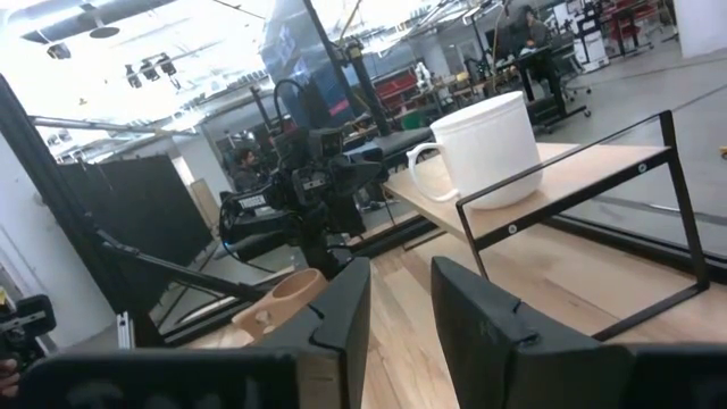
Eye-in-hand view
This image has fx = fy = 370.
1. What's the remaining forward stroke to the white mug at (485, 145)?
8.5 in
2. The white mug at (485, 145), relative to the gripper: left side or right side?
right
